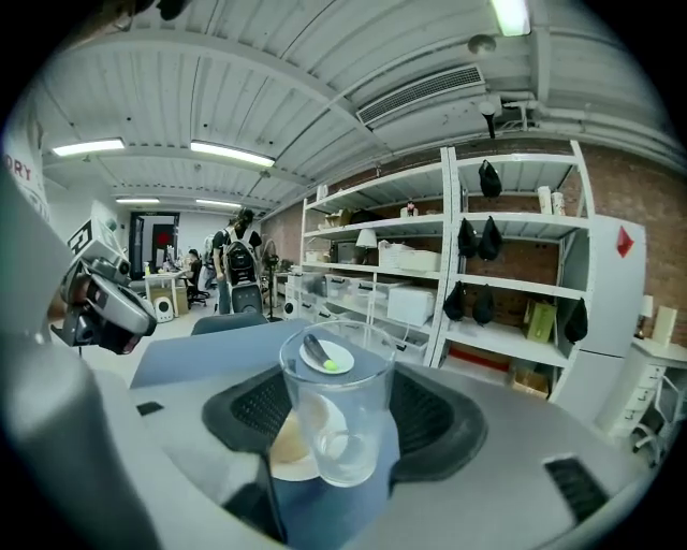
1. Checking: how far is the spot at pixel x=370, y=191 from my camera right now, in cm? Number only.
160.0
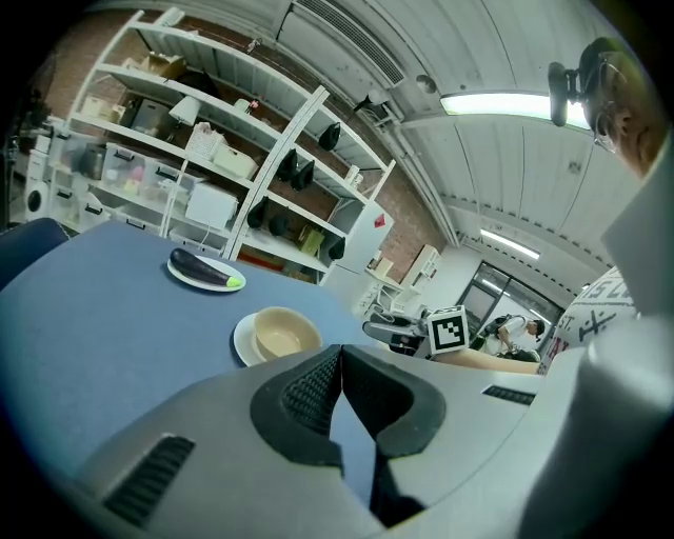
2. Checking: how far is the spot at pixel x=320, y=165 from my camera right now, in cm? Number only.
118.7
